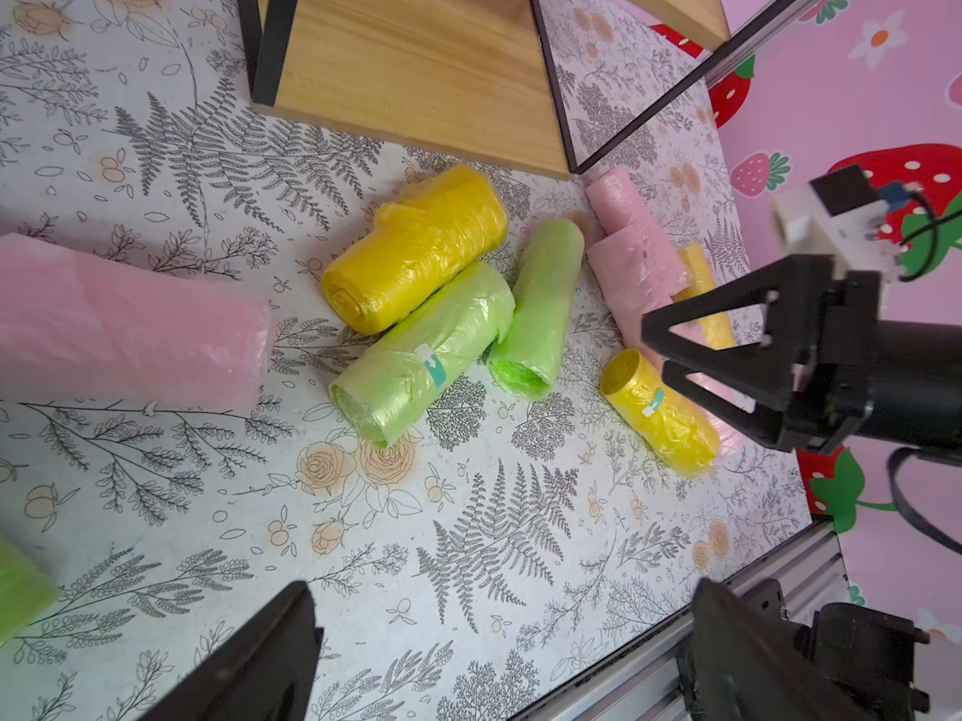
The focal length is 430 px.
The gap between the jaw tips and the plain green roll at (537, 308) is about 25.7 centimetres.
In the pointing direction, the distance still to close between the jaws and the labelled green roll at (426, 351) is 17.9 centimetres.
The TCP must translate sideways to align with the labelled green roll at (426, 351), by 5.4 centimetres left.
The gripper's remaining advance to be level with the labelled yellow roll at (659, 410) is 26.5 centimetres.
